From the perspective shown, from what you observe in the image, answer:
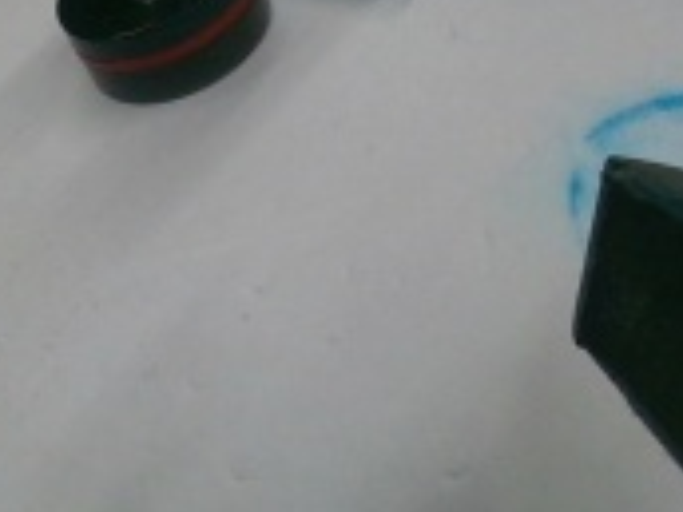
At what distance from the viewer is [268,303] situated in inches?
6.76

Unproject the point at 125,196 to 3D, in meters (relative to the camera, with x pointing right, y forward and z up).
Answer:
(-0.052, 0.201, 0.014)

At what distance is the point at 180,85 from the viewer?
215 millimetres

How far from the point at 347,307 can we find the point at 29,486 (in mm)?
70

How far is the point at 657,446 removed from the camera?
139mm

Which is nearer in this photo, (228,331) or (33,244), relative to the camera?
(228,331)

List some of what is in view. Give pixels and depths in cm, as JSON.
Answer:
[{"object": "stamp", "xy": [160, 13], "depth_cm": 20.3}]

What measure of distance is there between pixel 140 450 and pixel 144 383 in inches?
0.58

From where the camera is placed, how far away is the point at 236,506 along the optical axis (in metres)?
0.147

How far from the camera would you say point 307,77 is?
0.211 m

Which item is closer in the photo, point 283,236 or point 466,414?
point 466,414

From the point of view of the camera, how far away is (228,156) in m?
0.201

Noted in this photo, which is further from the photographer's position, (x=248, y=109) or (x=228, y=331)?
(x=248, y=109)

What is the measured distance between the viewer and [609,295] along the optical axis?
107 millimetres

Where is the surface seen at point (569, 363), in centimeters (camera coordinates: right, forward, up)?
(3.7, 15.1, -1.8)

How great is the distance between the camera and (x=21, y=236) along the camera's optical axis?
0.201m

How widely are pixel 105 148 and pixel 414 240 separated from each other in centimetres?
8.8

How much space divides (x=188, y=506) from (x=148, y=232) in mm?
68
